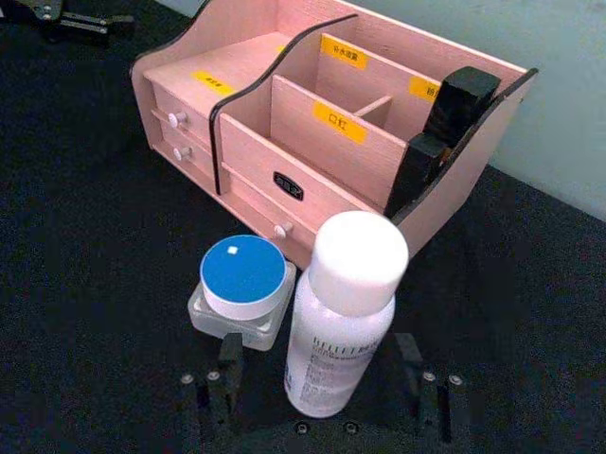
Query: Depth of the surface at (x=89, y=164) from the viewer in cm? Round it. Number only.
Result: 37
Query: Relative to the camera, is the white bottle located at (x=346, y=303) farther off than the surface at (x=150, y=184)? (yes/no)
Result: no
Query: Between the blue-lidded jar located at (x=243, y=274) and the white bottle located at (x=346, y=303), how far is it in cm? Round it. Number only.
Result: 11
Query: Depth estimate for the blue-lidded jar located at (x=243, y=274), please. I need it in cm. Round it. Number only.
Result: 23
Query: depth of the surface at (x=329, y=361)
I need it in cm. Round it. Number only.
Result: 17
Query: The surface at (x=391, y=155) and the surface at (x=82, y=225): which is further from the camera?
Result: surface at (x=82, y=225)
